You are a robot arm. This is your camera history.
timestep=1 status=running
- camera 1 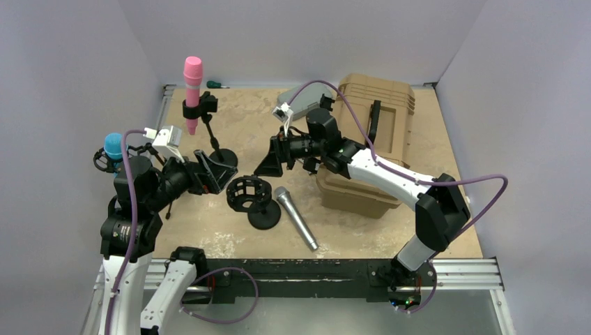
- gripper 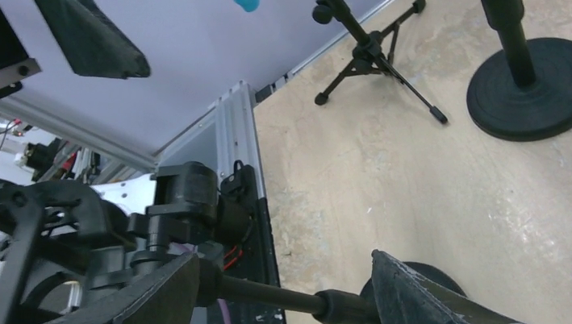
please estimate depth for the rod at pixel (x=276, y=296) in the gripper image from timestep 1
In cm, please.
17.9

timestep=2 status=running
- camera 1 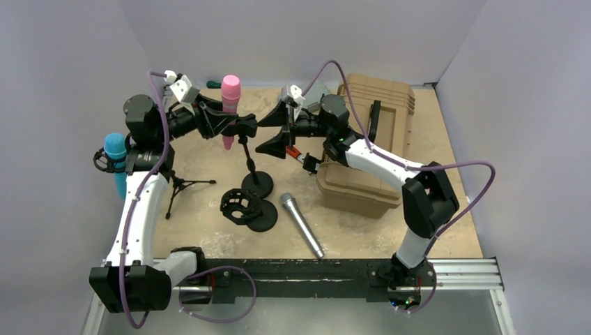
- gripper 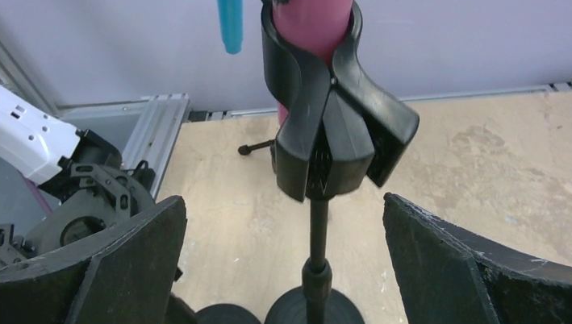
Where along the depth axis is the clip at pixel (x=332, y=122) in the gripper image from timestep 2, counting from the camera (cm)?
12.5

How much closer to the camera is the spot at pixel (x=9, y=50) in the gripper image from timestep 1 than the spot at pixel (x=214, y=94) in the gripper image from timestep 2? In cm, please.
52.4

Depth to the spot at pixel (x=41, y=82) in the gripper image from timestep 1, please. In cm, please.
55.8

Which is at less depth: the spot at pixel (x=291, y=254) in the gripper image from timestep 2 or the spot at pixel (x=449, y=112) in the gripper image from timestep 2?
spot at pixel (x=291, y=254) in the gripper image from timestep 2

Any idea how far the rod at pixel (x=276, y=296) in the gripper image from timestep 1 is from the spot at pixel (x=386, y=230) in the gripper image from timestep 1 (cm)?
21.6

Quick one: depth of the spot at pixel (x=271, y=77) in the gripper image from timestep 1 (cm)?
58.8

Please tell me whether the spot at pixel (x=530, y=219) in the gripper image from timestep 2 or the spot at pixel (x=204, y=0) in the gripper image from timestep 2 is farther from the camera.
spot at pixel (x=204, y=0) in the gripper image from timestep 2

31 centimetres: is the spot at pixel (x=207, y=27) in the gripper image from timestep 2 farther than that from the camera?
yes

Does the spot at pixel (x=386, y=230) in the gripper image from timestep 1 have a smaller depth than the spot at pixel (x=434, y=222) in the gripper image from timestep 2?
no

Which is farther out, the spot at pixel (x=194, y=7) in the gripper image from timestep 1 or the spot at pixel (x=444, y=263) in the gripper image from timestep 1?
spot at pixel (x=194, y=7) in the gripper image from timestep 1

